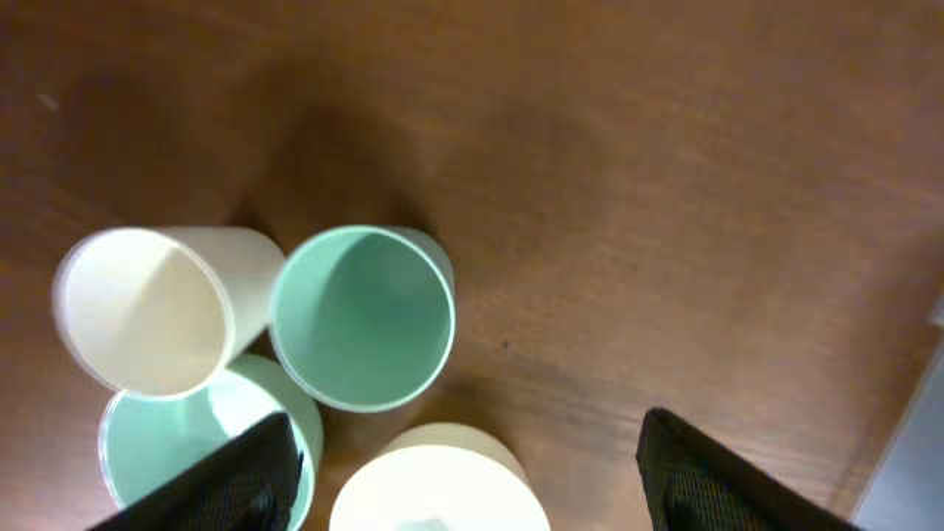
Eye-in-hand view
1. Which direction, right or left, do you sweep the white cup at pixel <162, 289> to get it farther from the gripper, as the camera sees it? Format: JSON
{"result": "left"}
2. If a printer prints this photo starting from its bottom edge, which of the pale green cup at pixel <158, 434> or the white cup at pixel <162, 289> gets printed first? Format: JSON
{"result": "the pale green cup"}
